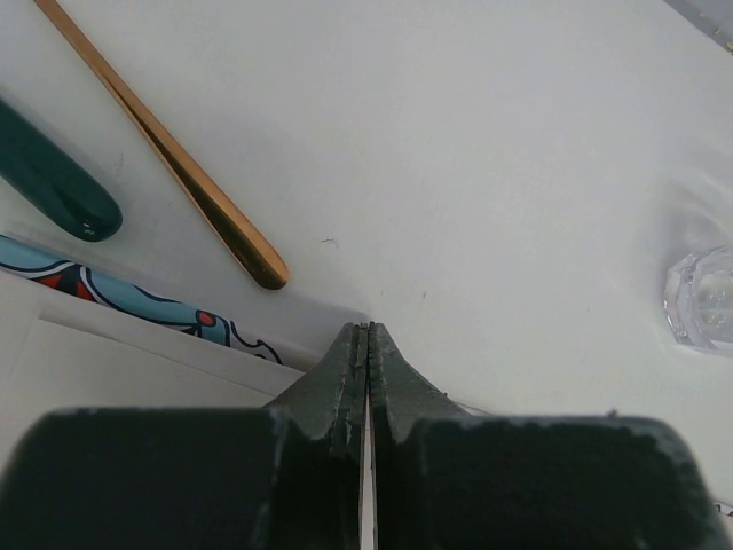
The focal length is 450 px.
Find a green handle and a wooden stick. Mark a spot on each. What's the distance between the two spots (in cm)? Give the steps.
Green handle: pixel (44, 174), depth ≈ 11.9 cm
Wooden stick: pixel (235, 229), depth ≈ 14.2 cm
Offset in the image plane ≈ 4.7 cm
Depth offset = 14.2 - 11.9 = 2.3 cm
Straight-line distance = √(offset in the image plane² + depth offset²) = √(4.7² + 2.3²) = 5.2 cm
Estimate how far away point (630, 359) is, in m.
0.193
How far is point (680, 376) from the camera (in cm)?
20.2
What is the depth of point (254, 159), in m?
0.147
